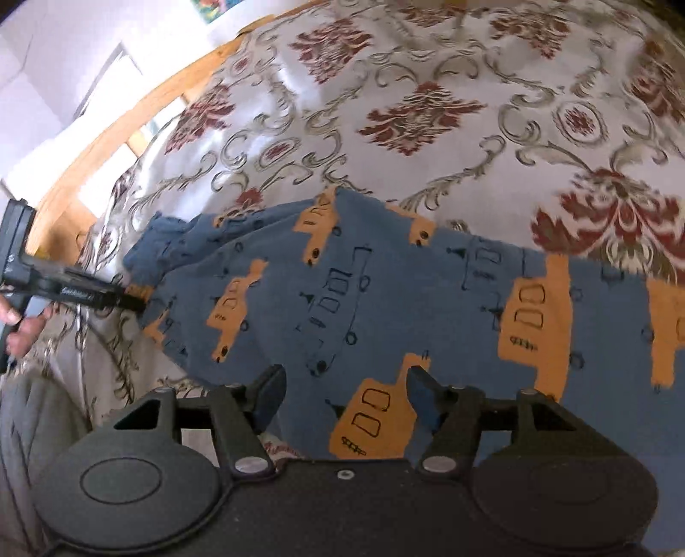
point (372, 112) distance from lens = 39 cm
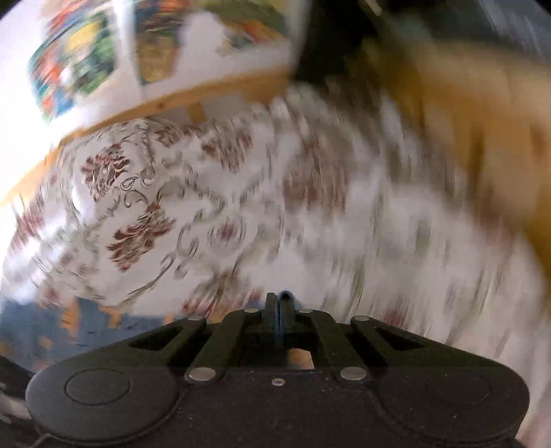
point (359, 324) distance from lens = 8 cm
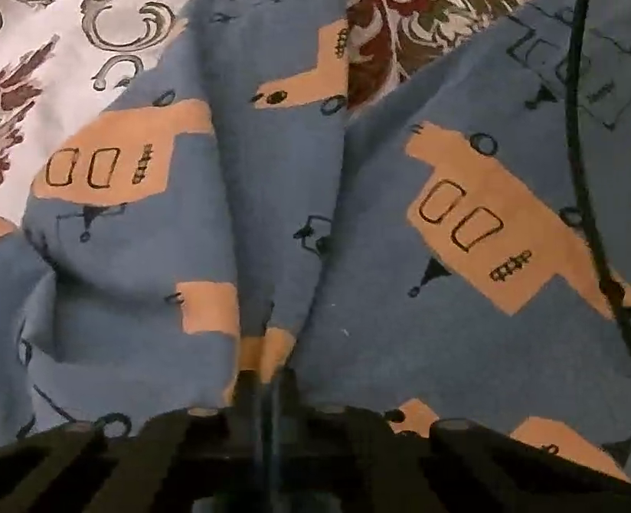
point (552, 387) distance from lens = 14 cm
